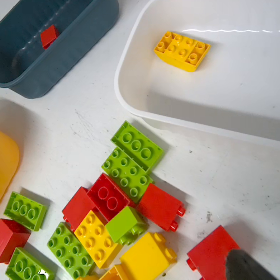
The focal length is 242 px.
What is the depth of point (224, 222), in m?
0.233
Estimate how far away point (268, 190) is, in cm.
22.7
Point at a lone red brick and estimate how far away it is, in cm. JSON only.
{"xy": [208, 256], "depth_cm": 20.2}
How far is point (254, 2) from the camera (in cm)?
26.1
